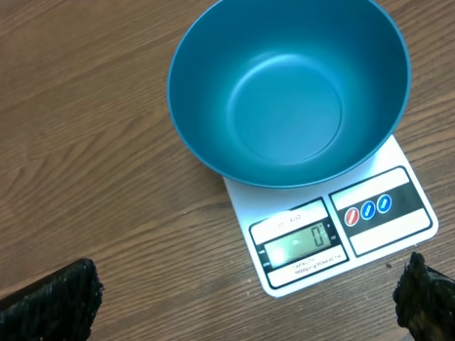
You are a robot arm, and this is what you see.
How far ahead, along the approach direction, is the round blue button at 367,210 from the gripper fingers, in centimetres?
It's 15.0 cm.

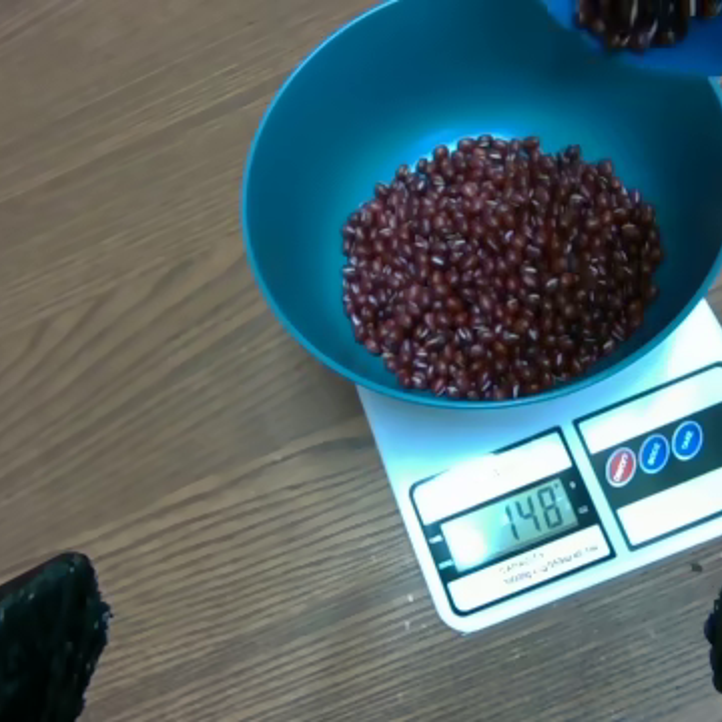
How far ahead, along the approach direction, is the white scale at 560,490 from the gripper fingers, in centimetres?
It's 14.4 cm.

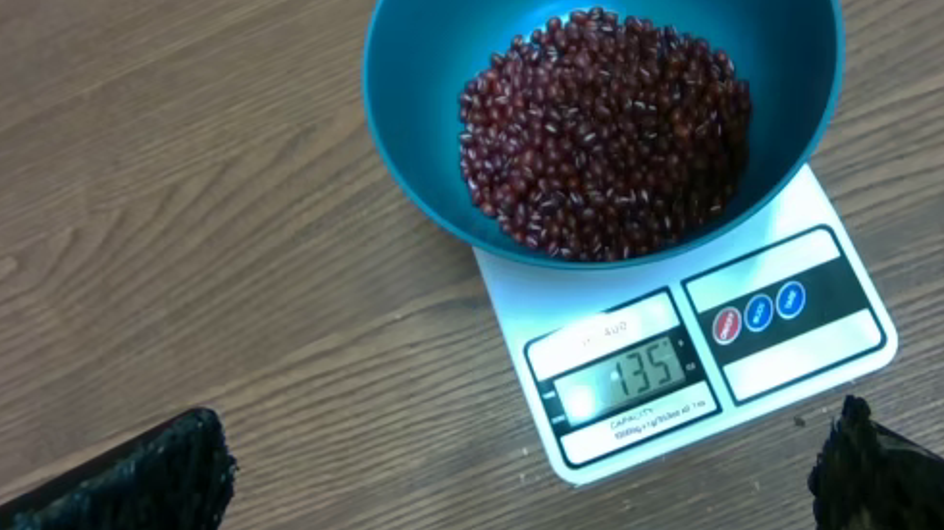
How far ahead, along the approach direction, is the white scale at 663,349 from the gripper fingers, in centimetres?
It's 14.4 cm.

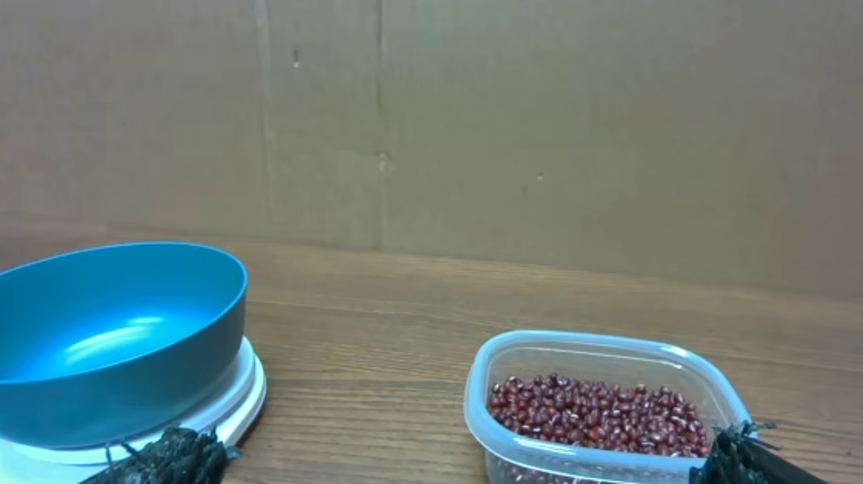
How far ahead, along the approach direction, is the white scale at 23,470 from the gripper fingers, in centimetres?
It's 13.6 cm.

